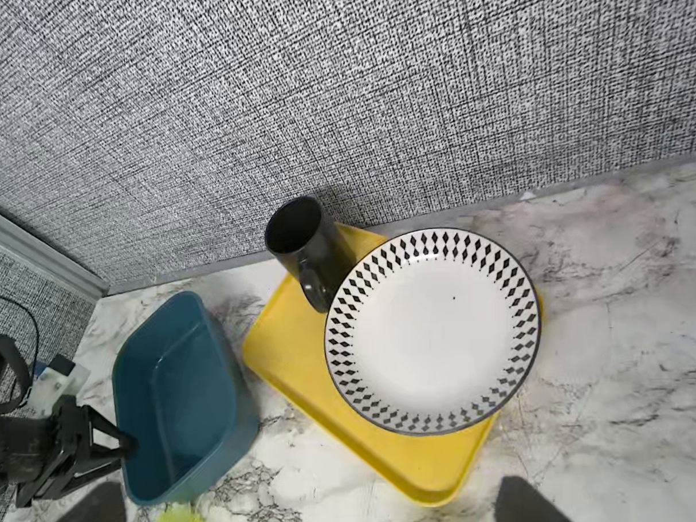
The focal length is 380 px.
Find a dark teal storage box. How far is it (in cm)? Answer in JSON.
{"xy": [181, 394], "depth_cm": 54.9}
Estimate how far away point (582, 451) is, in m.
0.30
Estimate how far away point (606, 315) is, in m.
0.34
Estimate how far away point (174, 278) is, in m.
0.73
